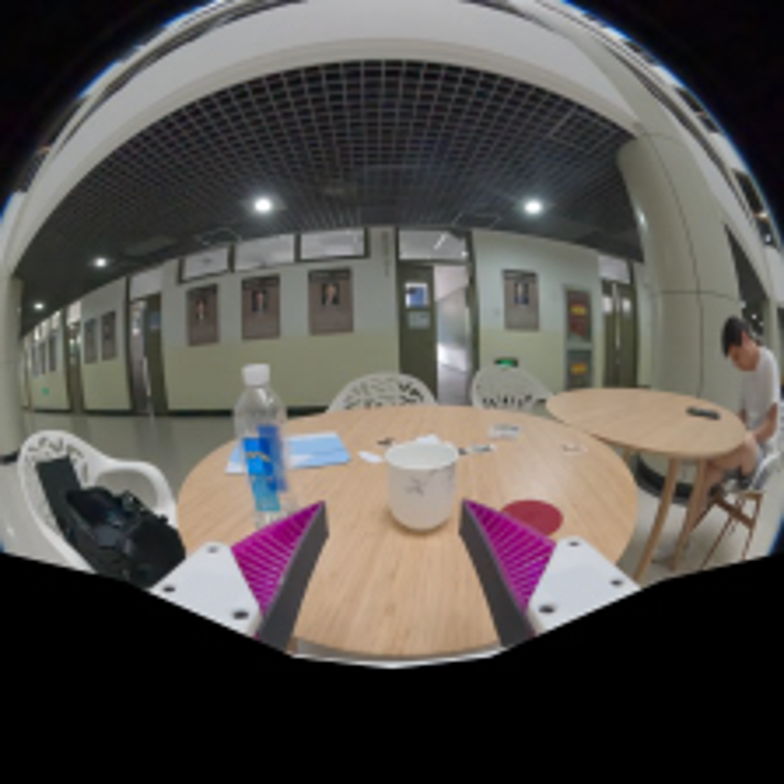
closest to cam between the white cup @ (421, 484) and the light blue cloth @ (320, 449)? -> The white cup
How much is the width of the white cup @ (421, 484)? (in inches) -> 3.0 inches
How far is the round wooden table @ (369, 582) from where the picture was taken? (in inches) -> 11.0 inches
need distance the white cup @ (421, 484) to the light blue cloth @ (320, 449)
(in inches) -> 15.7 inches
